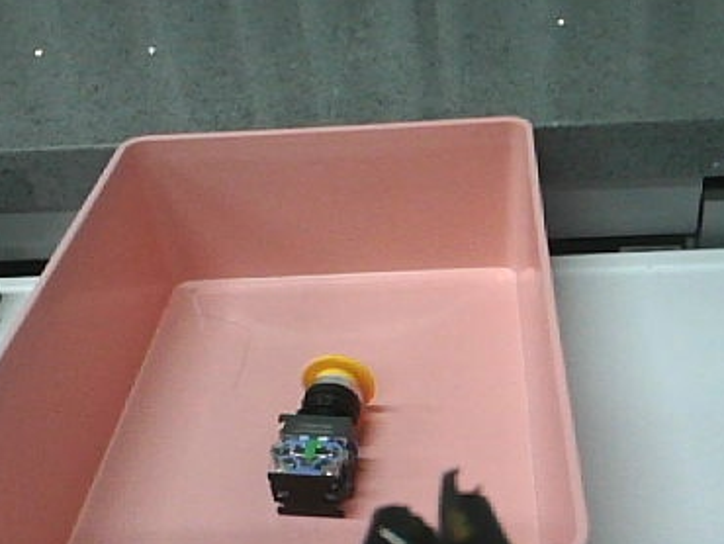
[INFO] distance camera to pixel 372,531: 105 mm
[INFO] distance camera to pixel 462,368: 527 mm
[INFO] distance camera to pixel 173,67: 685 mm
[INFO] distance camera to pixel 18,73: 699 mm
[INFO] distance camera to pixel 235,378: 541 mm
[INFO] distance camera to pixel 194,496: 470 mm
